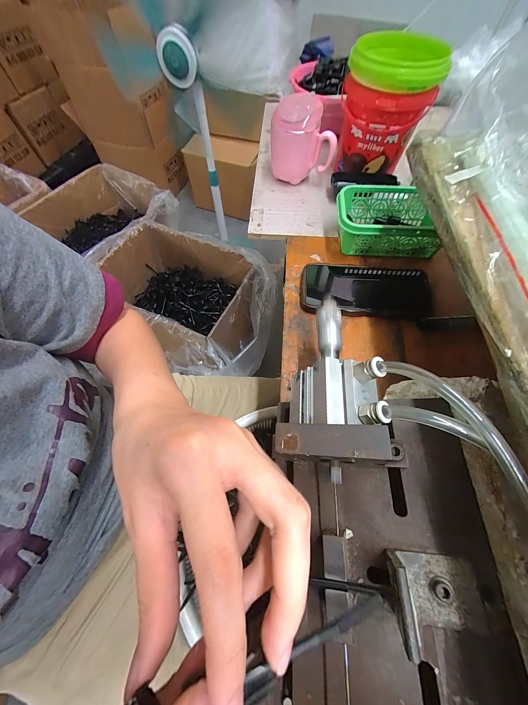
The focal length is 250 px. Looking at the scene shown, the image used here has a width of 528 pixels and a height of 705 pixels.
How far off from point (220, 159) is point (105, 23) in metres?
0.620

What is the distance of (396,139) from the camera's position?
37.7 centimetres

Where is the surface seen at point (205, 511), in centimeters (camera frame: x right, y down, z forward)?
(-2.2, 6.1, 9.4)

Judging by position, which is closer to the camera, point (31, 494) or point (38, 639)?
point (31, 494)

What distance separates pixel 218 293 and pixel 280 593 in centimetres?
82.9

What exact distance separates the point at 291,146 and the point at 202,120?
680mm

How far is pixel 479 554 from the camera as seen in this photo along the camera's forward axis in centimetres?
15.9

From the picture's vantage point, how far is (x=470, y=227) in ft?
0.618

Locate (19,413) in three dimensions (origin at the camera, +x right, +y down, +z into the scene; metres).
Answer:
(-0.173, 0.043, 0.174)

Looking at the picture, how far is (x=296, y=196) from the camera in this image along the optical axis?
1.429 ft

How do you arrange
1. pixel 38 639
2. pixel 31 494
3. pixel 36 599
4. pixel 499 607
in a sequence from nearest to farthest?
pixel 499 607
pixel 31 494
pixel 36 599
pixel 38 639

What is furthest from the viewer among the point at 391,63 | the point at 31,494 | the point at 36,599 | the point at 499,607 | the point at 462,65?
the point at 462,65

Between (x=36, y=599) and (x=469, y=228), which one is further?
(x=36, y=599)

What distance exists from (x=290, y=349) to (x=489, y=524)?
218 millimetres

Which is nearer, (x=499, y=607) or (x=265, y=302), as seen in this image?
(x=499, y=607)

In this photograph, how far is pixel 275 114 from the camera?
14.88 inches

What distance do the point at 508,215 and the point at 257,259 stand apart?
22.88 inches

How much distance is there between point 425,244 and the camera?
0.335 m

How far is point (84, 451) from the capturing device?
209 mm

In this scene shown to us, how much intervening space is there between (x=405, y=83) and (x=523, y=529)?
19.57 inches

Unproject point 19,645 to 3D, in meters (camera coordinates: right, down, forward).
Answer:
(-0.251, 0.301, 0.253)

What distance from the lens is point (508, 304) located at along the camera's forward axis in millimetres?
151

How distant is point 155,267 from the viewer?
92.1 cm
